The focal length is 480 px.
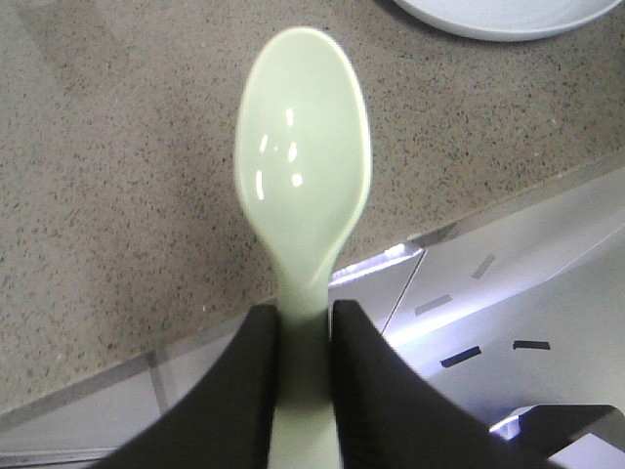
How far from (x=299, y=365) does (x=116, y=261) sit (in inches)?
9.36

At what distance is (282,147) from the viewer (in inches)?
4.90

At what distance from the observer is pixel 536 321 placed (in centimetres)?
111.0

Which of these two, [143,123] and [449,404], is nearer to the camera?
[449,404]

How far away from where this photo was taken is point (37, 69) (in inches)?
15.41

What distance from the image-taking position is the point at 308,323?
113 mm

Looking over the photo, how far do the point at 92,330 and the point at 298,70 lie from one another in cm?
24.4

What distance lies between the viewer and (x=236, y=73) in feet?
1.214

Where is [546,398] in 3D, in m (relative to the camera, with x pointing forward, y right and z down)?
(1.046, 0.533, 0.394)

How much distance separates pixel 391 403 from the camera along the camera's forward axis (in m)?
0.075

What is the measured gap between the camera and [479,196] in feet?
1.040

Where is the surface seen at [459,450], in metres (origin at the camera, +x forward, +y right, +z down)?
(0.061, 0.020, 0.030)

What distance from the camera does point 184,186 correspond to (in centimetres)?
33.3

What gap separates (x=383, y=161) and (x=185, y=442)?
0.926ft

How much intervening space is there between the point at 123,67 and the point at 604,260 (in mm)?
1177

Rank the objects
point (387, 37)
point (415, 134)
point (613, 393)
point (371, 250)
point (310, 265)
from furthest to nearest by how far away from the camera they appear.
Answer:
point (613, 393) > point (387, 37) > point (415, 134) > point (371, 250) > point (310, 265)

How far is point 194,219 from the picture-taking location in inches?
12.66

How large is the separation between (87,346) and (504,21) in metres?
0.366

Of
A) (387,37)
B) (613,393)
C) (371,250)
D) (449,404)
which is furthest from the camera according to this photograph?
(613,393)

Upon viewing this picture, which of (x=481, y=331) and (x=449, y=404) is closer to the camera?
(x=449, y=404)

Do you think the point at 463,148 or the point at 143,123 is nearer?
the point at 463,148

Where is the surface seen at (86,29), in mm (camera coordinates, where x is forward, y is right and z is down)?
(405, -177, -154)

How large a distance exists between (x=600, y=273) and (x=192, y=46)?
1.127 m
